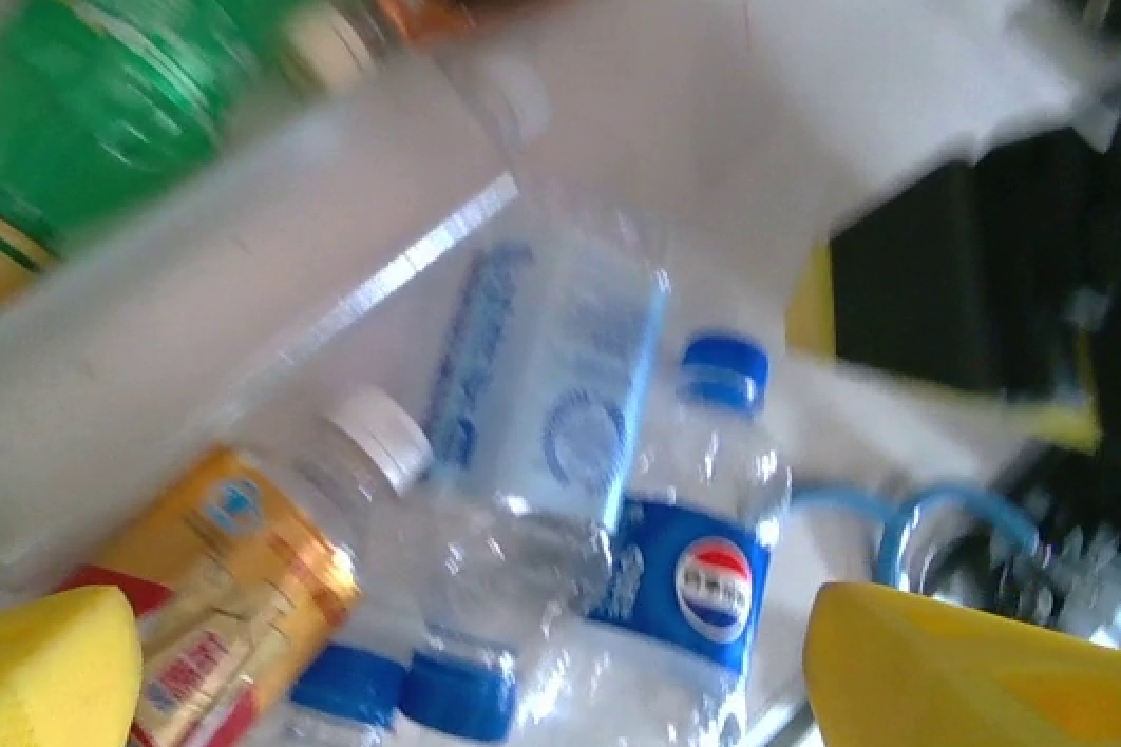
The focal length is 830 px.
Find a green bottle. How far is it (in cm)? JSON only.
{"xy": [121, 66], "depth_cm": 20.2}
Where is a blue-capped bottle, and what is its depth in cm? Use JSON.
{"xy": [632, 726], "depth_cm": 23.3}
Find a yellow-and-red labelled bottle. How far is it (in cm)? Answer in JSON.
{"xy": [237, 568], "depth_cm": 19.3}
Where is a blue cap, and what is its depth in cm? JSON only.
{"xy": [459, 699], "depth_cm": 22.1}
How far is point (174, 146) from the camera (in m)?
0.22
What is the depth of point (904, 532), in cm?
32.7
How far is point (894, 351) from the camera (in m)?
0.19
